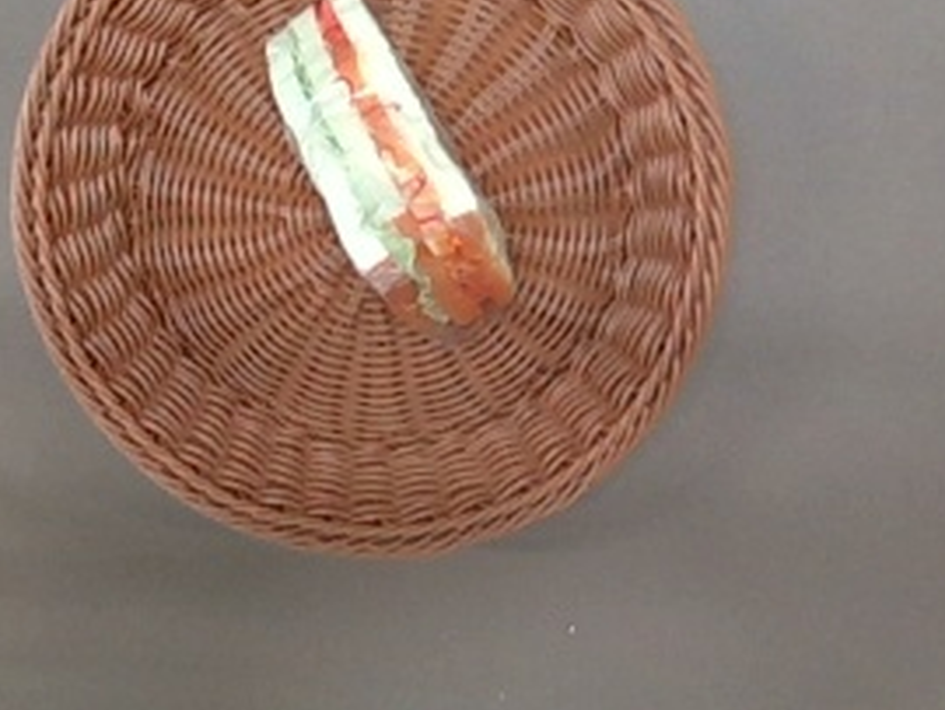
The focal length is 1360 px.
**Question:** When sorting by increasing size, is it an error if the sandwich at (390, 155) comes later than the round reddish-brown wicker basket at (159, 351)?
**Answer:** yes

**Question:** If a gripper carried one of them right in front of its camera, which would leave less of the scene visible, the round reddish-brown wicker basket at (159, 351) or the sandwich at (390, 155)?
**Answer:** the round reddish-brown wicker basket

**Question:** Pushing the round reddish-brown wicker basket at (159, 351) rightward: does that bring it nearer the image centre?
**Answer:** yes

